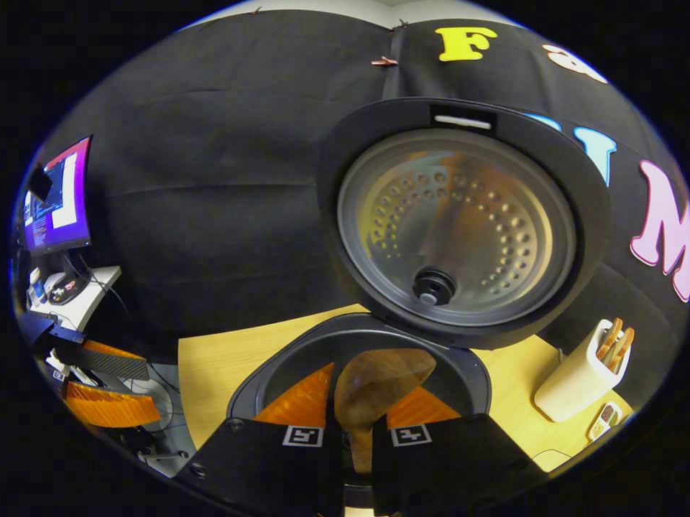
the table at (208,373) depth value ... 0.338m
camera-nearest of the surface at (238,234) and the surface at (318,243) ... The surface at (238,234)
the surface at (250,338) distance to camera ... 0.438m
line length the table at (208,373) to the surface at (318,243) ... 0.820m
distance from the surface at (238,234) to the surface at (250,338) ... 0.567m
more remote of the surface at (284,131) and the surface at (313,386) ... The surface at (284,131)
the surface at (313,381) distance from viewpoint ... 0.102m
